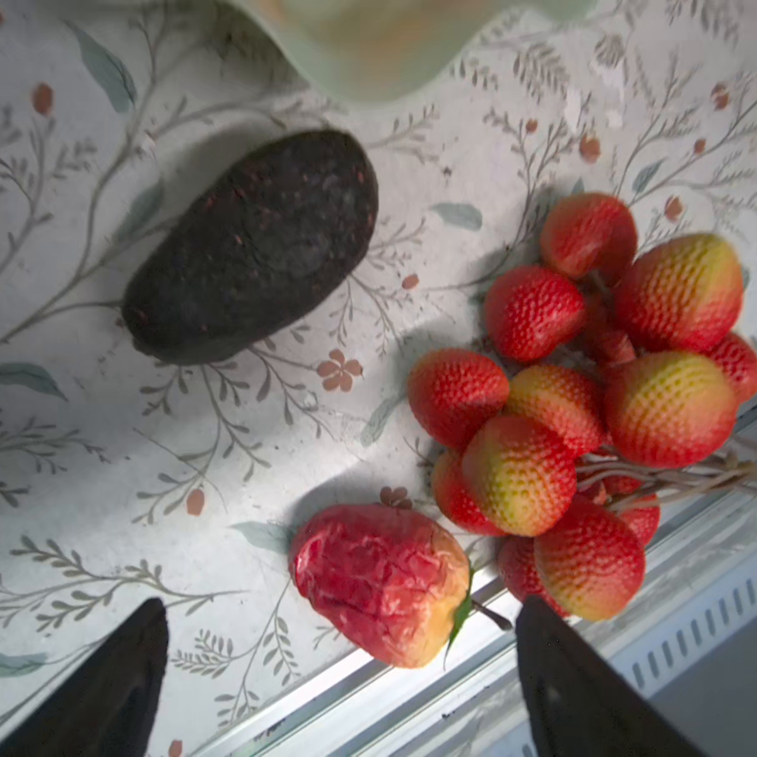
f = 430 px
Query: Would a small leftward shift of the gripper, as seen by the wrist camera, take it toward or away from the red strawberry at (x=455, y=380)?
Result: Away from.
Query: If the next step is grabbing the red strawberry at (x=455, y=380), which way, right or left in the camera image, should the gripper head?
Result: Right.
